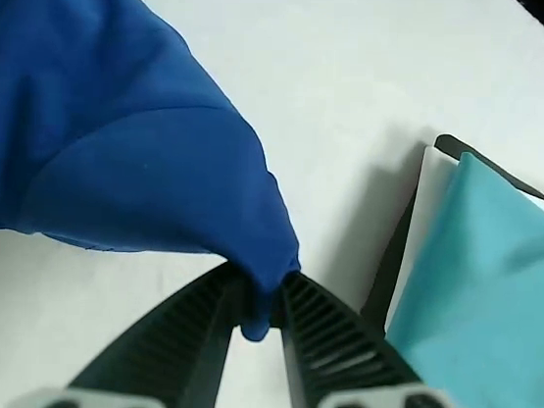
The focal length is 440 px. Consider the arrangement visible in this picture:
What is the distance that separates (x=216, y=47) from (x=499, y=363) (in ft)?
0.785

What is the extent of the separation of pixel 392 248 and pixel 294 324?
18.5 centimetres

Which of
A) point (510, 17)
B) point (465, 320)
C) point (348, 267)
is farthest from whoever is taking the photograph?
point (510, 17)

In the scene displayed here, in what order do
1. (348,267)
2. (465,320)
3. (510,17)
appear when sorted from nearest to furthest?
(465,320)
(348,267)
(510,17)

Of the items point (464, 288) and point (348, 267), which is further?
point (348, 267)

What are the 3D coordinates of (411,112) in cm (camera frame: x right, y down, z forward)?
(9.6, -6.3, 30.4)

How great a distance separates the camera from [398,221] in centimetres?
29.1

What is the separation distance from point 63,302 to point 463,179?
22.9 cm

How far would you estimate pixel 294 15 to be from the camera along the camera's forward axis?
0.959 ft

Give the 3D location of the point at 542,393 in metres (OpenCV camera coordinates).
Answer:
(0.142, 0.100, 0.228)

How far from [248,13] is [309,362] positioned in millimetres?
249

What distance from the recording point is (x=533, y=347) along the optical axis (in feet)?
0.753

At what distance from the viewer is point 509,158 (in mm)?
319

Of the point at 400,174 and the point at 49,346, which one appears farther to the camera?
the point at 400,174

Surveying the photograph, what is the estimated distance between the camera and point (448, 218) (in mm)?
245

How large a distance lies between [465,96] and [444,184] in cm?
8.9

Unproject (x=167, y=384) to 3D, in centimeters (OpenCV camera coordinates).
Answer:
(-2.0, 3.4, 8.3)

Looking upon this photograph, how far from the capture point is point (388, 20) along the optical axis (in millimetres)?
310

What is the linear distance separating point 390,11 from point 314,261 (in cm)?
18.4

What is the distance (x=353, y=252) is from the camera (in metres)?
0.280

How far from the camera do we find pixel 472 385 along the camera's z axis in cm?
22.0

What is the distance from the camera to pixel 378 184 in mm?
291

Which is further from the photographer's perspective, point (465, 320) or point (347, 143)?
point (347, 143)
